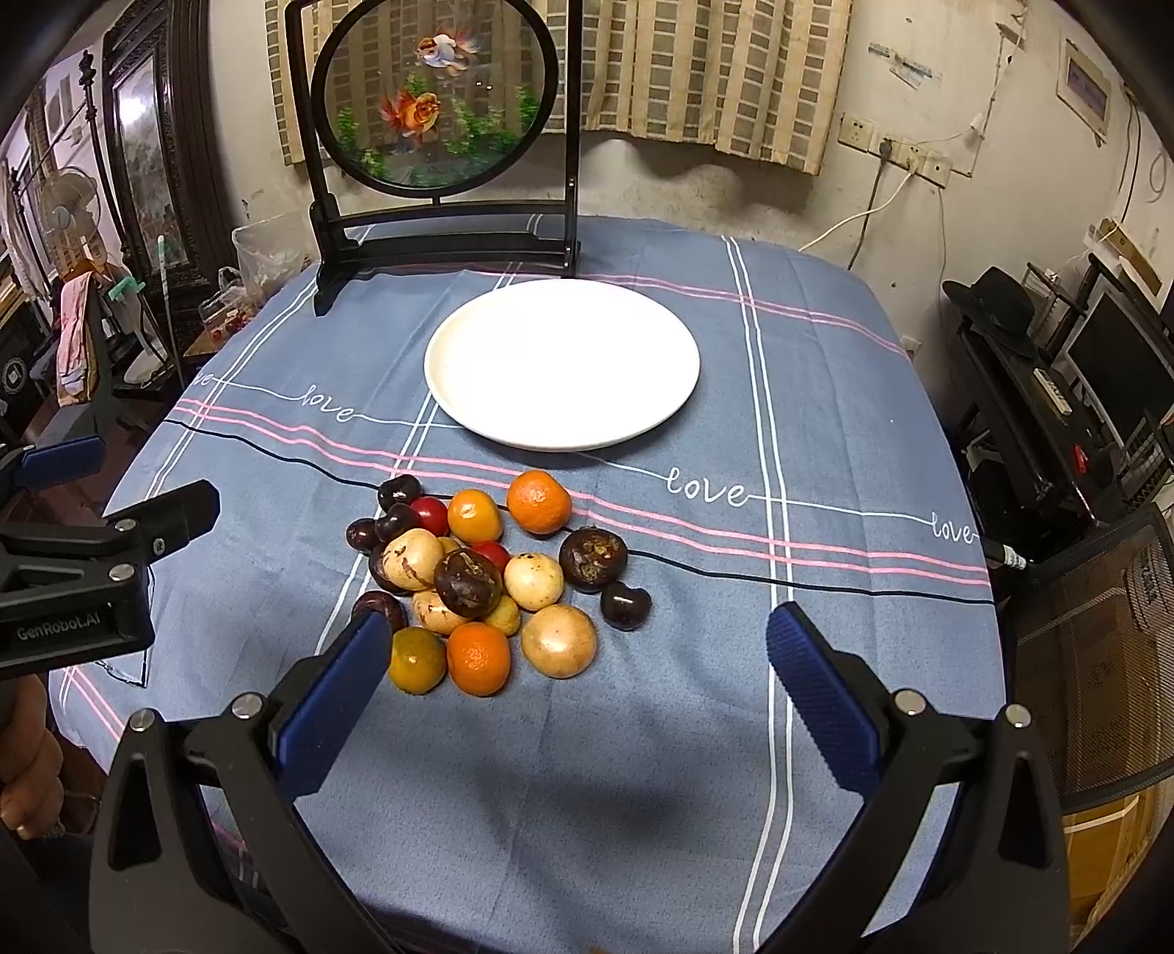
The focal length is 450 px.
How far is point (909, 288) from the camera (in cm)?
97.1
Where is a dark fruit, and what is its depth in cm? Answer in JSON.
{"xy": [593, 558], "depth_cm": 28.9}
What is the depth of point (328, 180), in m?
1.000
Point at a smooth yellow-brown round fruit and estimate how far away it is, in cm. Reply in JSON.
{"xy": [560, 643], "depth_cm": 25.0}
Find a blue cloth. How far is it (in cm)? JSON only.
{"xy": [650, 803], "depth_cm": 21.1}
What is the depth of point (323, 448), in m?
0.362
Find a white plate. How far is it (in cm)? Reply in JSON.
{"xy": [552, 362], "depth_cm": 43.0}
